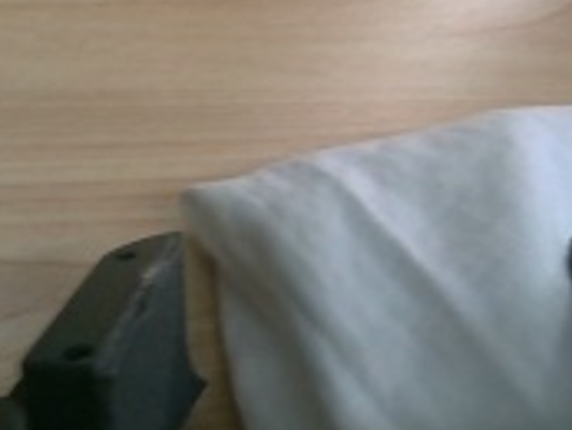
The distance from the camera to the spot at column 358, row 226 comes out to 3.8 in.
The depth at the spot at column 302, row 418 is 3.5 in.
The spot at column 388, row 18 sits 6.6 in from the camera.
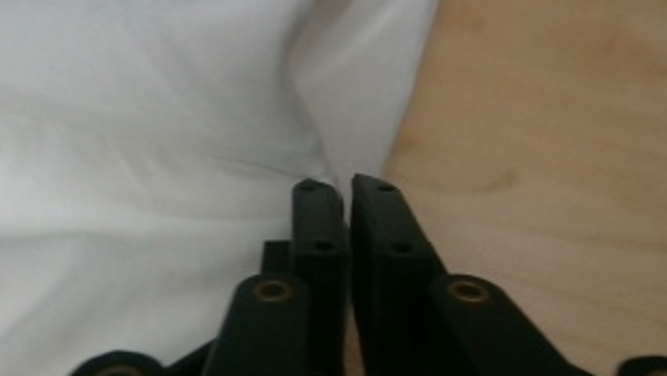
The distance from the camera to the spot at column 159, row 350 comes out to 4.3 in.
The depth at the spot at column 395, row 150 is 6.5 in.
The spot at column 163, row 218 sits 5.6 in from the camera.
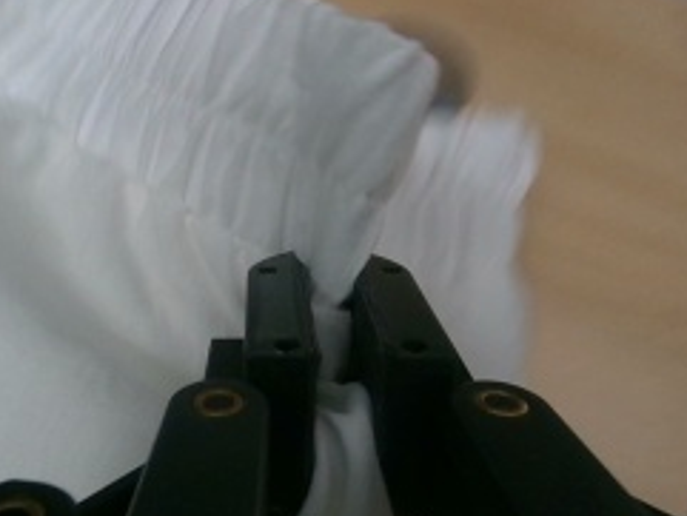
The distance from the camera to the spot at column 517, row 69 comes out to 7.9 in.
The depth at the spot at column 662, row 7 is 8.5 in.
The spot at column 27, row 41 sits 6.8 in from the camera.
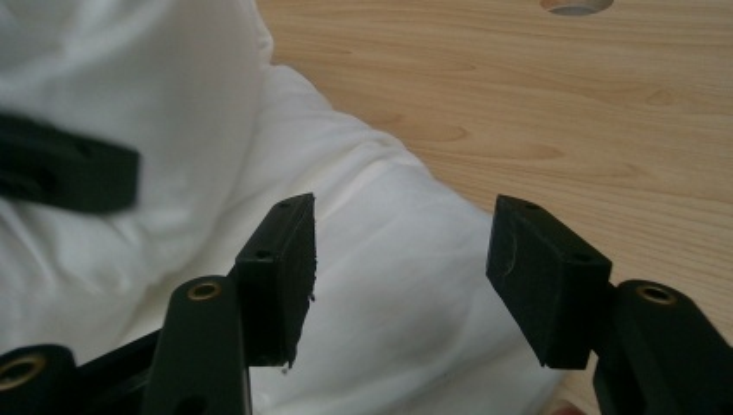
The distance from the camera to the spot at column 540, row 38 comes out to 10.1 in.
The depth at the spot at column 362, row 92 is 10.1 in.
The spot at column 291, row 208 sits 3.6 in from the camera.
